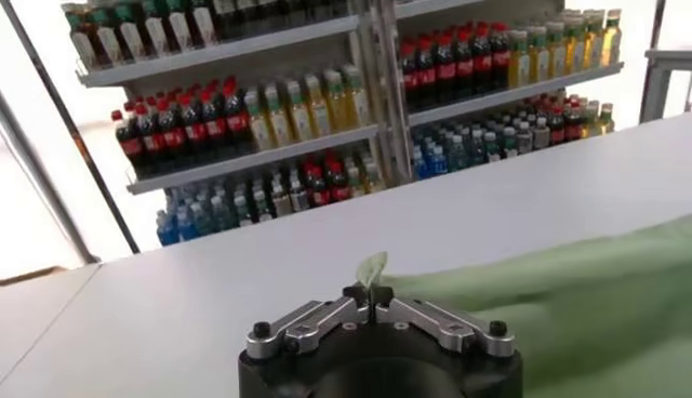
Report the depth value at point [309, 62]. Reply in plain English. From where the picture was taken, point [309, 62] is about 4.8 ft away.
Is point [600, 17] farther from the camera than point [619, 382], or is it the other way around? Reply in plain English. Between point [600, 17] and point [619, 382], the one lying at greater depth is point [600, 17].
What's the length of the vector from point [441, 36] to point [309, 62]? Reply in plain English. A straight line from point [441, 36] to point [309, 62] would be 1.8 ft long.
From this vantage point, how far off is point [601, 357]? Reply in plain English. Point [601, 357] has a depth from the camera of 0.9 ft.
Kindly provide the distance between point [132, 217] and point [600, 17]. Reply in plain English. The straight-line distance between point [132, 217] and point [600, 17] is 7.3 ft.
